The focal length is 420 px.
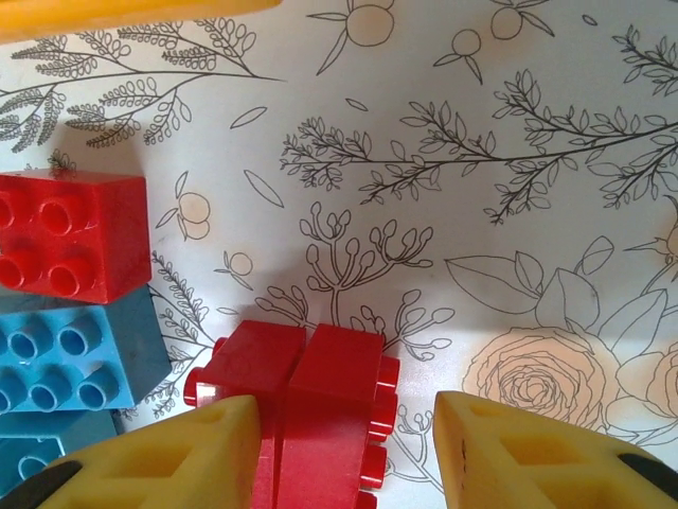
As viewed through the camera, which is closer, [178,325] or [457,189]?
[457,189]

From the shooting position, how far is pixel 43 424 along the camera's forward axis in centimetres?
12.2

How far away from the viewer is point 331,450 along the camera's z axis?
95 millimetres

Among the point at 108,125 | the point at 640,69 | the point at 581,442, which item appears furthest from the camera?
the point at 108,125

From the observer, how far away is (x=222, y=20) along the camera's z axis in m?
0.101

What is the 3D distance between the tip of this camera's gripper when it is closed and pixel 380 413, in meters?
0.014

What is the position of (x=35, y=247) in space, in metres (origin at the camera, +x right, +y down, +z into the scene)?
(-0.079, -0.002, 0.105)

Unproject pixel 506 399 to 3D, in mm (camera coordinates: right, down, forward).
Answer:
(46, 41, 116)

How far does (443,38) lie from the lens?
0.094m

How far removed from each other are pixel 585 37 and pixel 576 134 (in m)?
0.020

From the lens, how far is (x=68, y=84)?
113 mm

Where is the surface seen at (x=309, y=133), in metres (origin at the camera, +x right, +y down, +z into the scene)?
(-0.008, -0.031, 0.105)

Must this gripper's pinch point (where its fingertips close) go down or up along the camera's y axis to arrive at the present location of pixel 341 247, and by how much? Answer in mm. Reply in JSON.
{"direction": "up", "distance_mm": 37}

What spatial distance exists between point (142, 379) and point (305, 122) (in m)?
0.087

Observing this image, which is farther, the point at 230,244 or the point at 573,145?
the point at 230,244

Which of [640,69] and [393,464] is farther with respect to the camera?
[393,464]

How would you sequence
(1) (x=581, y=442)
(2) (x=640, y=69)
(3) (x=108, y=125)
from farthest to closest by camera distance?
(3) (x=108, y=125) > (2) (x=640, y=69) > (1) (x=581, y=442)

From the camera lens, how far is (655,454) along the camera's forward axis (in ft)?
0.369

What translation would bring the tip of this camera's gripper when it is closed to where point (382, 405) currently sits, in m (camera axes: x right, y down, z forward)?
(0.009, 0.003, 0.012)

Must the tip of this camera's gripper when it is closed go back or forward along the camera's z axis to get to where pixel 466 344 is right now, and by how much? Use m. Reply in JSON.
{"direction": "forward", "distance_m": 0.020}

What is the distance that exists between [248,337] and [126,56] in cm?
8.1

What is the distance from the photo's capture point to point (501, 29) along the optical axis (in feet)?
0.300

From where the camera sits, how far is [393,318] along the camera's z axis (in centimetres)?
11.5

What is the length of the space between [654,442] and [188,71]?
6.27 inches

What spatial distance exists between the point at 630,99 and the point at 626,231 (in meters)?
0.030

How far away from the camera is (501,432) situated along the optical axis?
7.1cm

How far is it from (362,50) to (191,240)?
2.72 inches
